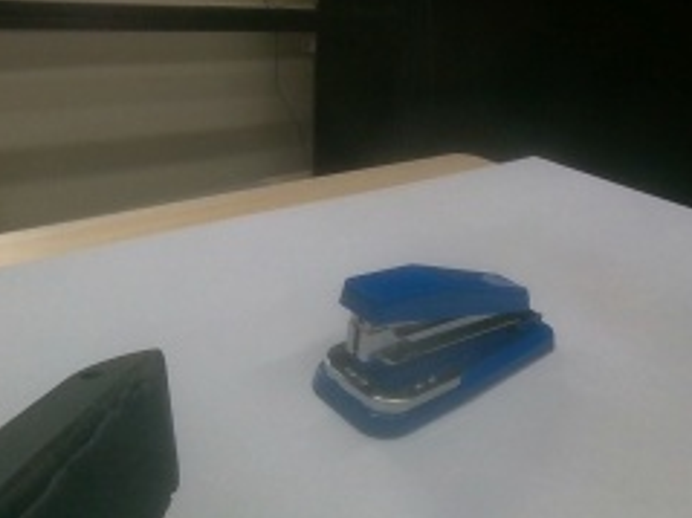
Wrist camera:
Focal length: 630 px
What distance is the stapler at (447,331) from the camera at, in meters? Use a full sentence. The stapler at (447,331) lies at roughly 0.299 m from the camera.
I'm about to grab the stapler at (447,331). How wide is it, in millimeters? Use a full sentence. The stapler at (447,331) has a width of 69 mm.
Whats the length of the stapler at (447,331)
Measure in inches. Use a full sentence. The physical length of the stapler at (447,331) comes to roughly 4.3 in.
